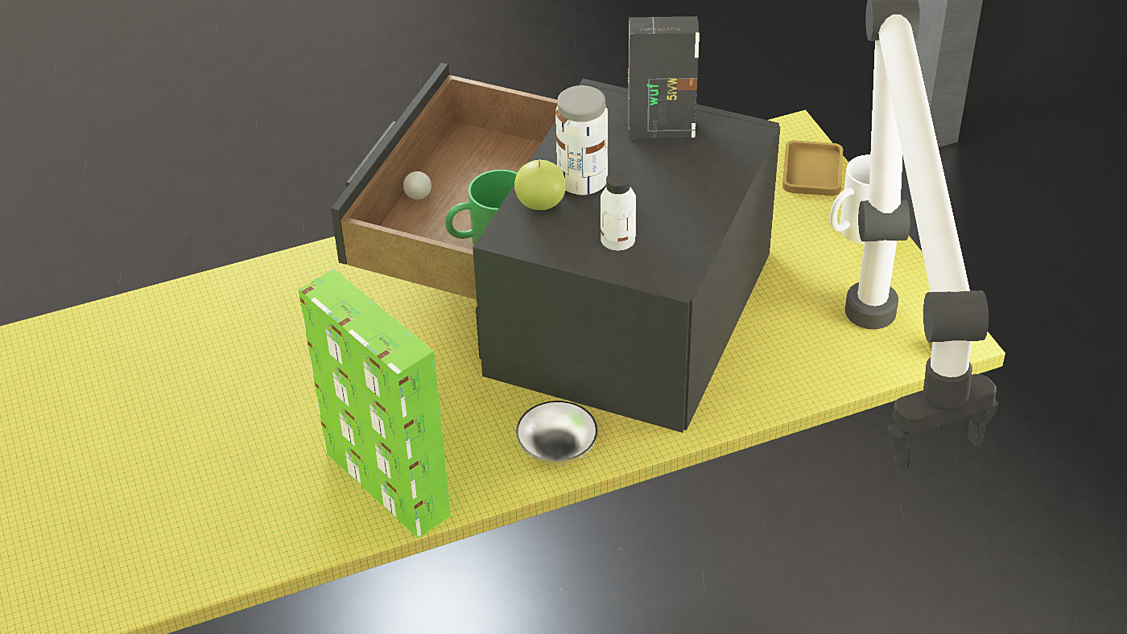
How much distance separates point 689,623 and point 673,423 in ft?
2.56

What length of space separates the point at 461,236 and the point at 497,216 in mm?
119

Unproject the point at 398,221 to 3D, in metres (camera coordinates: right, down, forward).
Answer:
(-0.231, -0.133, 2.435)

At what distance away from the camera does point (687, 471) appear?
10.593 ft

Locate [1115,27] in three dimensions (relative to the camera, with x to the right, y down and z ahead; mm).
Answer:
(1333, -699, 4209)

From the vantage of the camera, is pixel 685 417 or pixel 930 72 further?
pixel 930 72

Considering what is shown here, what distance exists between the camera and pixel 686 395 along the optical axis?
7.447 ft

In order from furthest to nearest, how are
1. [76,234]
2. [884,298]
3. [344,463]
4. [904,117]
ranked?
[76,234]
[884,298]
[344,463]
[904,117]

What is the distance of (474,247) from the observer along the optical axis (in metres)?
2.23

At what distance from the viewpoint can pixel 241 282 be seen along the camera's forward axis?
2540 millimetres

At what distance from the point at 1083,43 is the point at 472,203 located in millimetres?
2339

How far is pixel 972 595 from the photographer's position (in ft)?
9.89

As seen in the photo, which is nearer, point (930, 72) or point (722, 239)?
point (722, 239)

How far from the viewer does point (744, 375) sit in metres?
2.39

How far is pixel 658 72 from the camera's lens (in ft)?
7.56

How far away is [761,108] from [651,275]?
6.252ft

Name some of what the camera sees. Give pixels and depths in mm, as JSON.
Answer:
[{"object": "tray", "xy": [813, 168], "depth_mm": 2696}]

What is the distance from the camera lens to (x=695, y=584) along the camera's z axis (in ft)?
9.98
